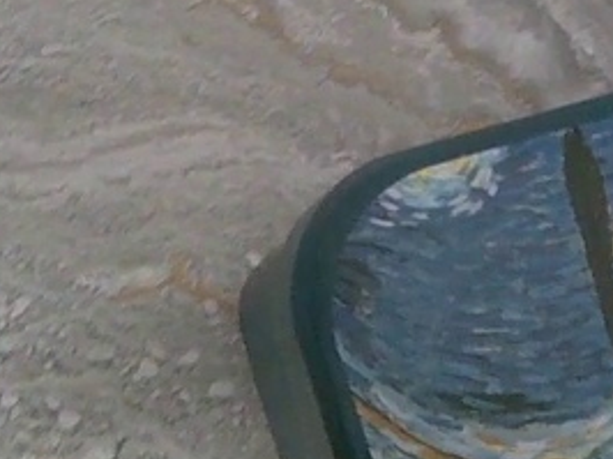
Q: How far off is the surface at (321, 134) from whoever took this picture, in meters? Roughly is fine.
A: The surface at (321, 134) sits about 0.17 meters away.
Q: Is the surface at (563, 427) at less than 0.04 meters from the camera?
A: No.
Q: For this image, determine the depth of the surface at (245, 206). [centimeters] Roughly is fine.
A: Estimated at 16 centimeters.
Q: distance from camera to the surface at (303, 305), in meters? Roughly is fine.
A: About 0.09 meters from the camera.
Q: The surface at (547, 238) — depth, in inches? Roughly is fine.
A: I'd say 4 inches.
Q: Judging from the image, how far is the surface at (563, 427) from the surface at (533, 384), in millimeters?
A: Estimated: 5 millimeters.
